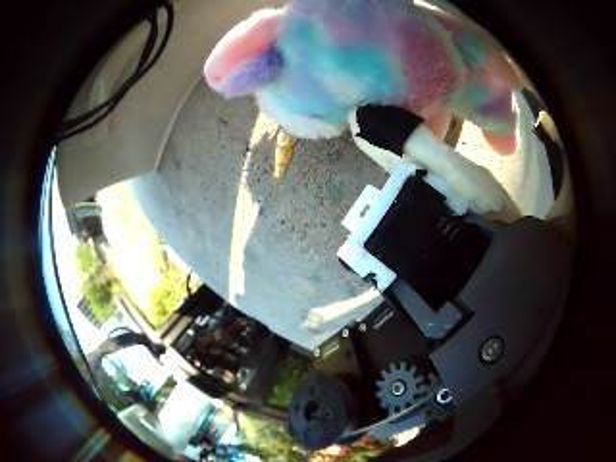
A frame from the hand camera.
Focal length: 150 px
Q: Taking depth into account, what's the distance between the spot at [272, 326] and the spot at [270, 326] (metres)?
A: about 0.006 m
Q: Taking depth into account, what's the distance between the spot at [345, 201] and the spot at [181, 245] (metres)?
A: about 0.269 m
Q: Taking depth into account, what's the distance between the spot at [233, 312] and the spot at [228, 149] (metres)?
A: about 0.474 m
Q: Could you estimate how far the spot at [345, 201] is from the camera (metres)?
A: about 0.101 m
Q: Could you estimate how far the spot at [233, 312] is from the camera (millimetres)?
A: about 395 mm
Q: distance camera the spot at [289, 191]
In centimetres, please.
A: about 10.9 cm
